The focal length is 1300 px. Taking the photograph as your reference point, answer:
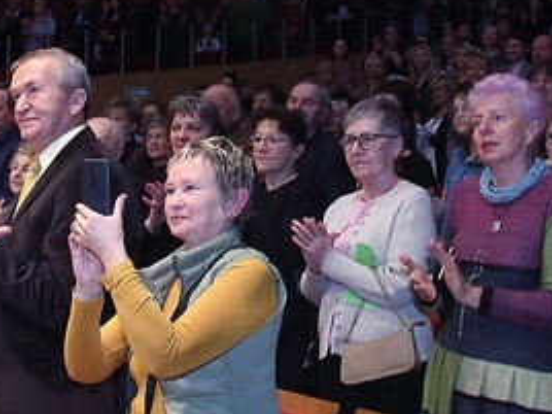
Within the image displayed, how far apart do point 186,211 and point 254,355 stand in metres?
0.25

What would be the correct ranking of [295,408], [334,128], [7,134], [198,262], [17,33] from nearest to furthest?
1. [198,262]
2. [295,408]
3. [7,134]
4. [334,128]
5. [17,33]

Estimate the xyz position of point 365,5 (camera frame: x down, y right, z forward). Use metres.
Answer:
(-1.71, 0.76, 10.91)

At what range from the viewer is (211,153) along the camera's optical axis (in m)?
2.07

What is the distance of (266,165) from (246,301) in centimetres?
146

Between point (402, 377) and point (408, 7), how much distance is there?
27.8 ft

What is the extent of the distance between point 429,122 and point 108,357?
12.7 ft

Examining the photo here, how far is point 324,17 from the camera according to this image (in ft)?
36.1

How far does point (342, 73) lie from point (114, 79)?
2829mm

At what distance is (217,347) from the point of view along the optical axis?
1.96m

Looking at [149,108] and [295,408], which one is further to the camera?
[149,108]

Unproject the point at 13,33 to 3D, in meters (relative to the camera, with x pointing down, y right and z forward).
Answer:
(-1.30, -1.98, 9.69)

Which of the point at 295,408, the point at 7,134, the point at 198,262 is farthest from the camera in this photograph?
the point at 7,134

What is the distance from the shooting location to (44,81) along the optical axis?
7.60 feet

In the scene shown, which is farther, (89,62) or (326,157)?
(89,62)

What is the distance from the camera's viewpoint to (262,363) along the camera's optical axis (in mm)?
2049

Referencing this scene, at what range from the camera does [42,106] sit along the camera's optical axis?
231 centimetres

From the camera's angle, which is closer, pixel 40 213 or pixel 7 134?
pixel 40 213

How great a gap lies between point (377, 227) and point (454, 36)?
6.15 meters

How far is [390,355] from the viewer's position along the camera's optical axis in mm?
2584

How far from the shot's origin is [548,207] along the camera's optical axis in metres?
2.43

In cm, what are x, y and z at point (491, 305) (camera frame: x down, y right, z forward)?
(18, 38, 234)

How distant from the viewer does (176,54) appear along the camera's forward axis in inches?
402
